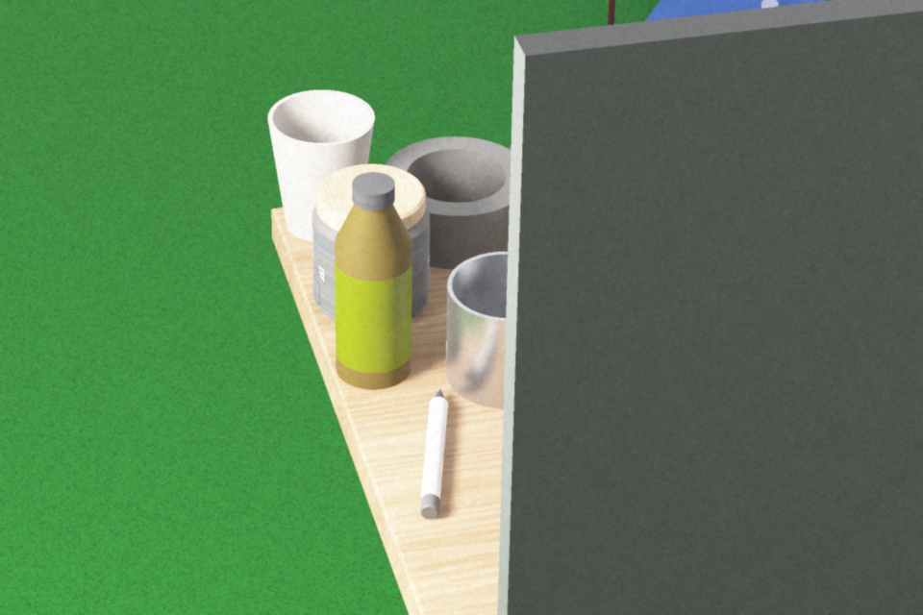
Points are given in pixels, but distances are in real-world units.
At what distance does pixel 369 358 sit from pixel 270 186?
141.5cm

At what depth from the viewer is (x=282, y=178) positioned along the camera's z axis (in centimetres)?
234.6

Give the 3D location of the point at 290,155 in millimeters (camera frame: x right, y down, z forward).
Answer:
(-127, -113, 2319)

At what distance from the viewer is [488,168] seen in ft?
7.837

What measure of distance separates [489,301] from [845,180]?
66.9 cm

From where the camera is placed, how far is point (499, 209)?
232.2 cm

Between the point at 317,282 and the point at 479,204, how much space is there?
0.142 meters

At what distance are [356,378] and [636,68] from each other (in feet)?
2.358

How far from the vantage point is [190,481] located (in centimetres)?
313.8

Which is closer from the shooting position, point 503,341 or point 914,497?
point 914,497

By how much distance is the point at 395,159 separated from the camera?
2375 millimetres

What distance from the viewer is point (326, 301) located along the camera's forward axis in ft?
7.448

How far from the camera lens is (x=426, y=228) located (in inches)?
88.62

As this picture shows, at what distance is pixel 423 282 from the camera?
7.459 ft

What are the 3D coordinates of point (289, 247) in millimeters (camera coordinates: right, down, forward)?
(-130, -46, 2361)

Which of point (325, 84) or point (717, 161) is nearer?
point (717, 161)

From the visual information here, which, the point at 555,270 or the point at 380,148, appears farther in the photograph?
the point at 380,148

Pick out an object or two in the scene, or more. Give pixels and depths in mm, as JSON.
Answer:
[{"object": "cup", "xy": [315, 147], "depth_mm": 2305}, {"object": "marker", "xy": [434, 456], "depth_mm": 2129}]
